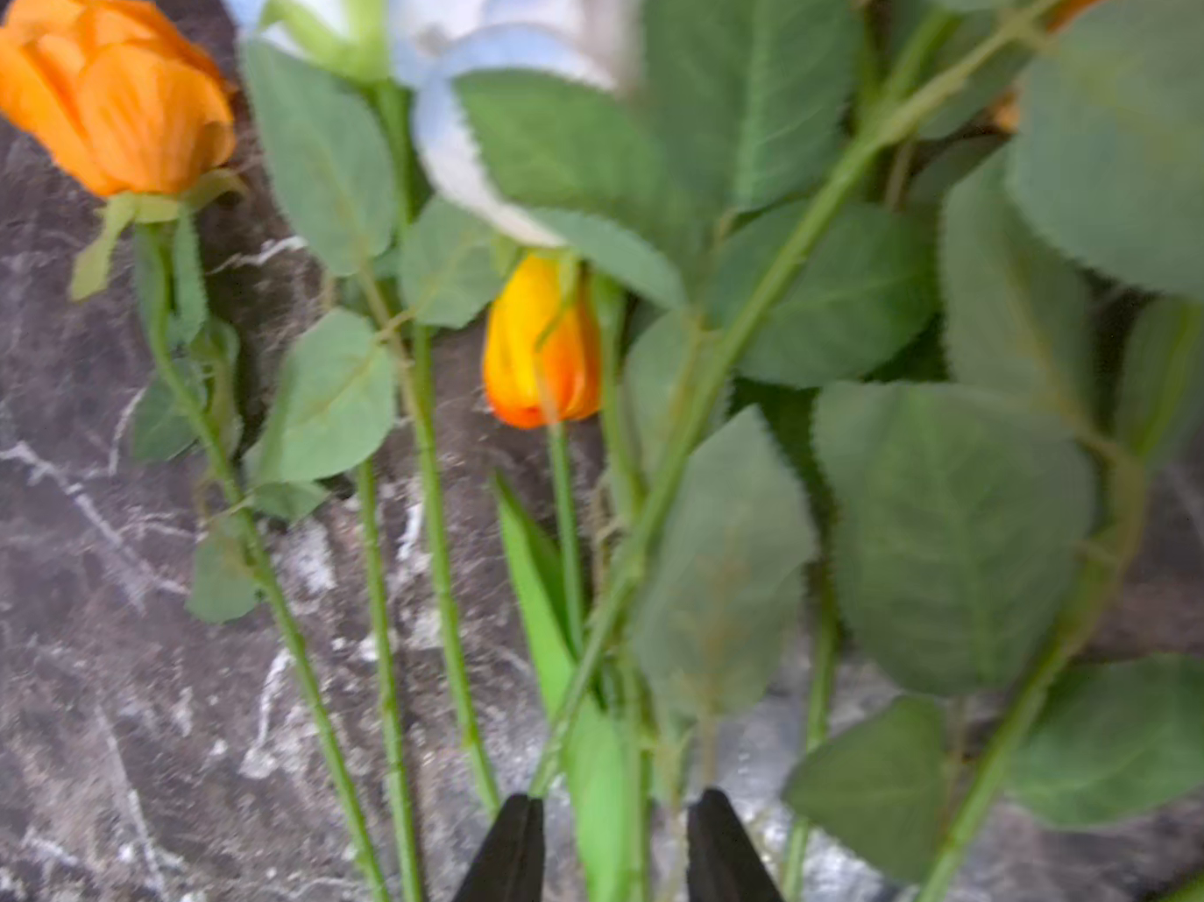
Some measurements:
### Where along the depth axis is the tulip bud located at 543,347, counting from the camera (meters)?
Its depth is about 0.144 m.

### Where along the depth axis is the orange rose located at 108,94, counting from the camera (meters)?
Its depth is about 0.193 m.

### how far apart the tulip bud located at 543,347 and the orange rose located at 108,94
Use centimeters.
Close to 18.0 cm.

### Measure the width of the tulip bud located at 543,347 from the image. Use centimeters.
Around 2.9 cm, I'd say.

